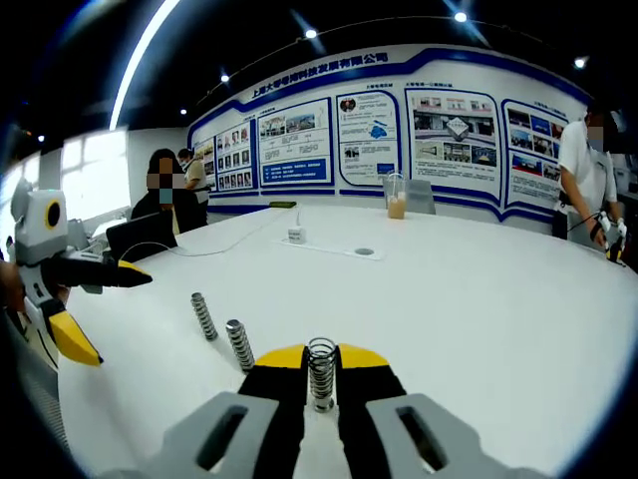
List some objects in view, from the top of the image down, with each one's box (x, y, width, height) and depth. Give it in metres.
1. gray chair: [407, 180, 29, 35]; 1.553 m
2. white power adapter: [288, 226, 18, 18]; 0.497 m

